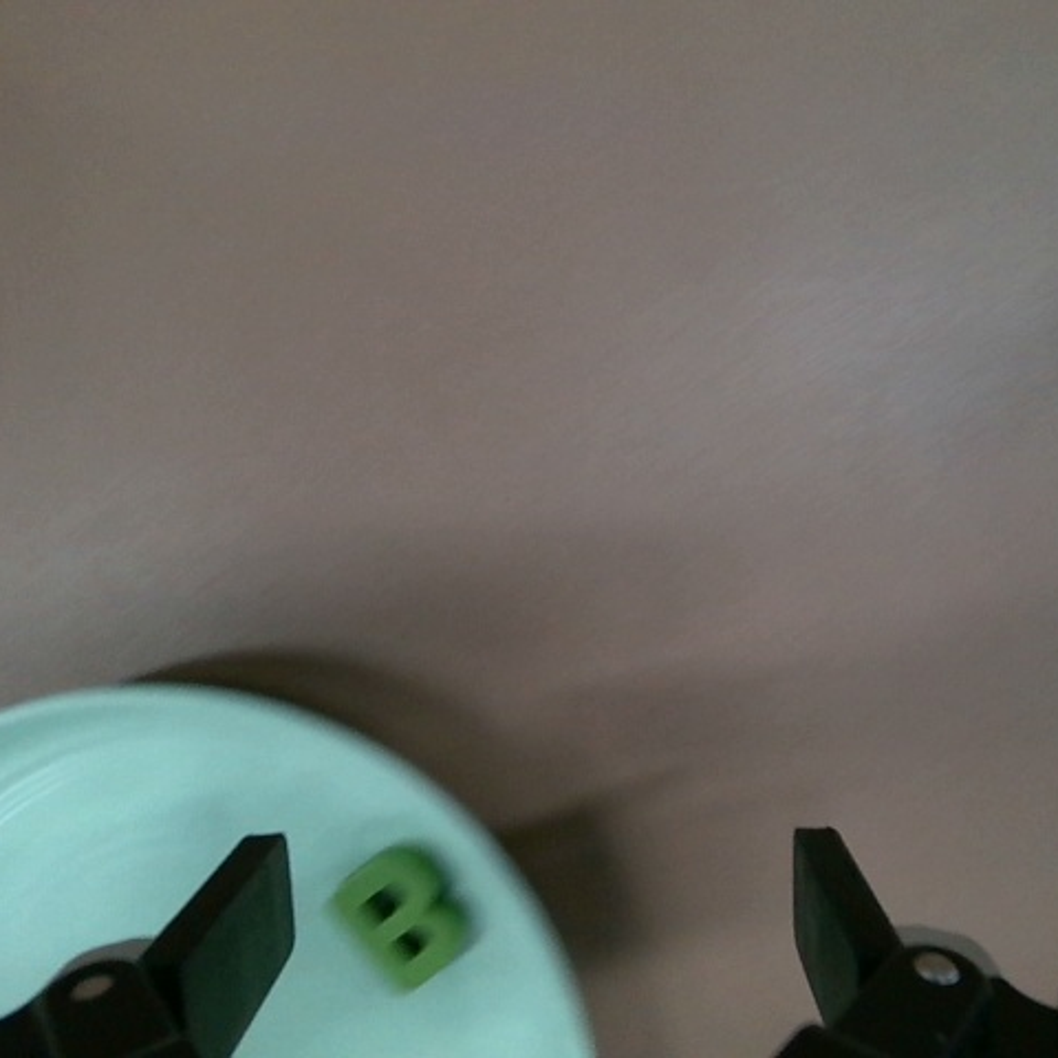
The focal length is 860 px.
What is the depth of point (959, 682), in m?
0.212
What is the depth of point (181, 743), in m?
0.209
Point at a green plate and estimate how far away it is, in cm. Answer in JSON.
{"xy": [54, 827], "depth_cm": 21.2}
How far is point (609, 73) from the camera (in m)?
0.206
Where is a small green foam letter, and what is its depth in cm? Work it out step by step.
Location: (397, 904)
Edges: (368, 861), (443, 967)
Span in pixels = sqrt((443 - 368)^2 + (967 - 861)^2) = 130 px
True span: about 3.2 cm
Distance from the camera = focal length * true span / span in pixels = 860 * 3.2 / 130 = 21.2 cm
